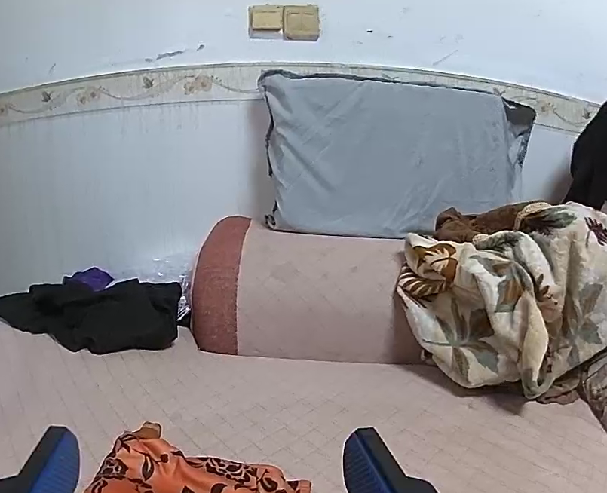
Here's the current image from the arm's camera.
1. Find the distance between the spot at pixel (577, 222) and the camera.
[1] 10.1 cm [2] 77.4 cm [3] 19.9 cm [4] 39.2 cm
[2]
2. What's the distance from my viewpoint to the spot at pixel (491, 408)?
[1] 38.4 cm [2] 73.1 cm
[2]
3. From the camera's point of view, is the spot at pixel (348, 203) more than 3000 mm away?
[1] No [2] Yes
[1]
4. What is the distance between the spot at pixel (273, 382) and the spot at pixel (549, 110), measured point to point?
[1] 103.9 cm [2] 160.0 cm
[1]
